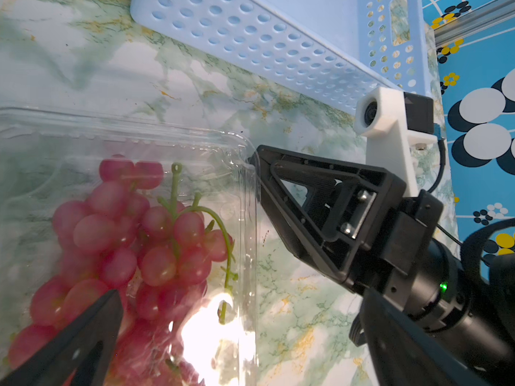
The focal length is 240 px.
(1) my fingertips and the blue basket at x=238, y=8: how far apart in cm?
Solution: ~15.8 centimeters
